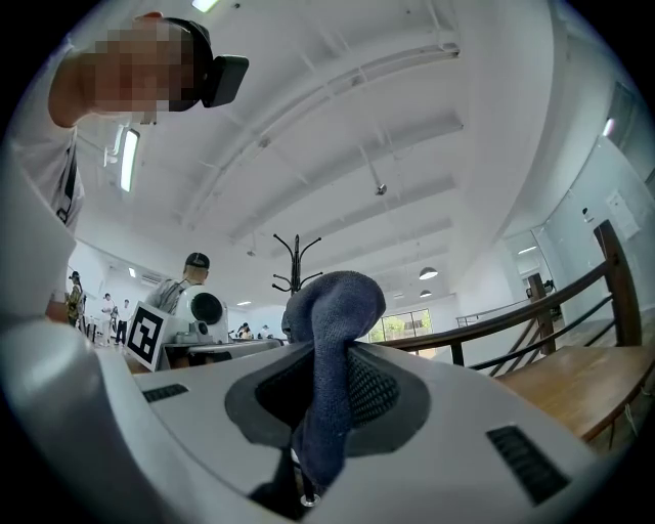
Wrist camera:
depth at pixel column 366, row 267 - 23.7 ft
depth at pixel column 311, row 185 - 11.1 ft
depth at pixel column 276, row 172 - 9.9 ft
depth at pixel column 275, row 127 - 6.6 ft
depth at pixel column 324, row 142 - 8.4 ft
